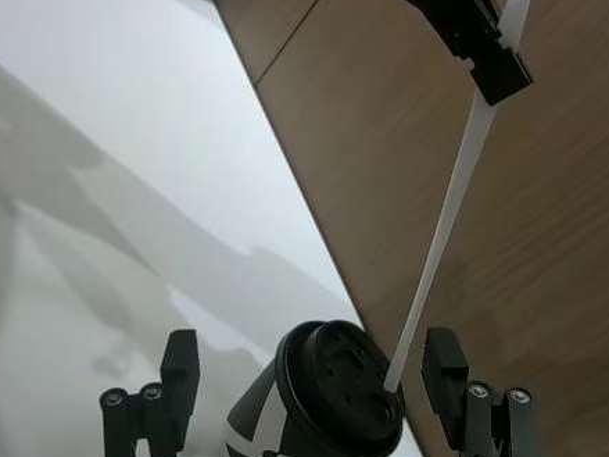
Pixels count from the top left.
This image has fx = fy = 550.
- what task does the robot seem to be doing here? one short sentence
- It seems to be putting a straw into the lid of a cup.
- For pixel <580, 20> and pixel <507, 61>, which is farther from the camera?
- pixel <580, 20>
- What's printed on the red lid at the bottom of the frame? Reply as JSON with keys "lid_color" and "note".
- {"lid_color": "black", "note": "The lid isn't red, it's black, and no readable print is visible on it."}
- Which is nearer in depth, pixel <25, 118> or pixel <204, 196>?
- pixel <25, 118>
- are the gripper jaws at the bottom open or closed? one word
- Open
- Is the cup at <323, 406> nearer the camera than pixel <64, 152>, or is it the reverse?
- the cup at <323, 406>
